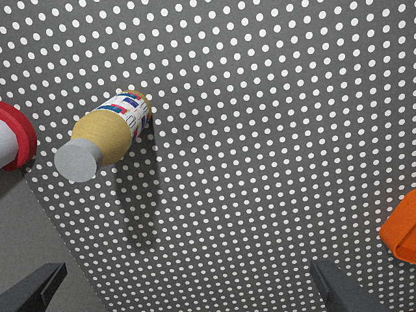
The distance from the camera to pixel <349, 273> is 44.1 cm.
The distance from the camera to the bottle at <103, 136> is 21.6 cm.
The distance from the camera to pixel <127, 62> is 31.4 cm.
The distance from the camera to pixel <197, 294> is 46.5 cm.
